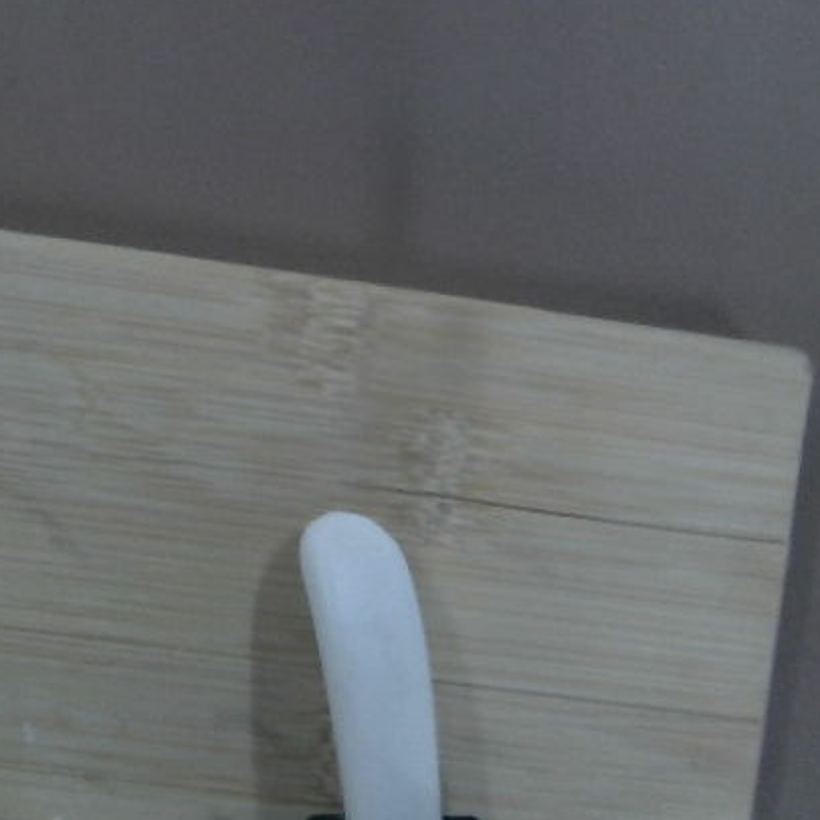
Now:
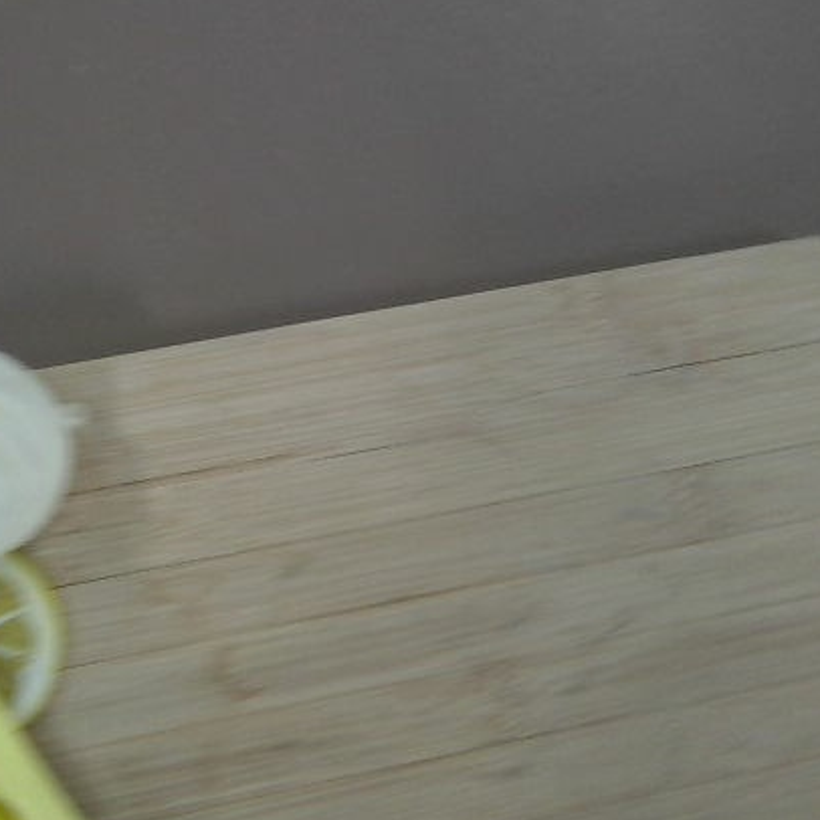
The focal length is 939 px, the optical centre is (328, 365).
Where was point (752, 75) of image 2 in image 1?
[787, 31]
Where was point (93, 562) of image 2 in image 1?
out of view
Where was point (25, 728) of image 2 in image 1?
out of view
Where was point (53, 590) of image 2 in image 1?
out of view
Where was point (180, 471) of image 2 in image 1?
out of view
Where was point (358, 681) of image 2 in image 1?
out of view
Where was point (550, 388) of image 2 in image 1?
[194, 460]
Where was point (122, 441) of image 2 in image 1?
out of view
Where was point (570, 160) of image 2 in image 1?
[409, 73]
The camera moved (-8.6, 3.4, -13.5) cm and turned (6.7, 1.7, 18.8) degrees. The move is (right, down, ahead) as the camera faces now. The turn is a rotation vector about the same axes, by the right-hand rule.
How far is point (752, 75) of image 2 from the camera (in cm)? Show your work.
Same point in image 1: (787, 31)
Lens distortion: small
With the camera's turn undone = (787, 31) rotated by (-6.7, -1.7, -18.8) degrees = (628, 35)
Shift in x = 628 - 752 = -124 px
Pixels from centre = 628 - 328 = 300 px
Depth = (focal length * move right - pixels from centre * move ahead) / shift = (939 * (-8.6) - 300 * (-13.5)) / (-124) = (-8075.4 - (-4050)) / (-124) = -4025.4 / (-124) = 32.5 cm
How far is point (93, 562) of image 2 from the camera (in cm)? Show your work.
Same point in image 1: out of view, so can't triangulate
Estimated depth ~ 27.0 cm
